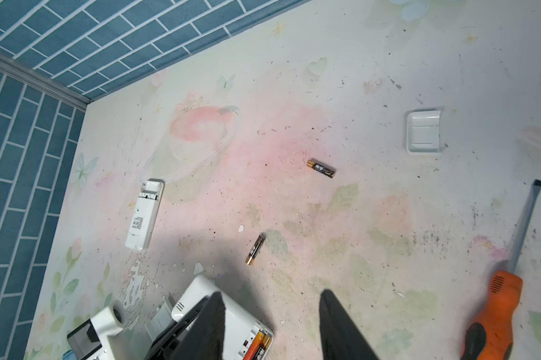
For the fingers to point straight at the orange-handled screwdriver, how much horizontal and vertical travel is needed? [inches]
Right by 8.6 inches / down by 4.9 inches

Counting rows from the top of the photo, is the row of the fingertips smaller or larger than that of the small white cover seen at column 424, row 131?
Larger

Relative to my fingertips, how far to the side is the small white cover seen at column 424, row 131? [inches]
Right by 8.2 inches

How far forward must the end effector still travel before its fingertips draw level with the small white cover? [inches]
9.1 inches

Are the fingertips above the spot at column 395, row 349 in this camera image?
Yes

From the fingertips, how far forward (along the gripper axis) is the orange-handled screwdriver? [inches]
3.1 inches

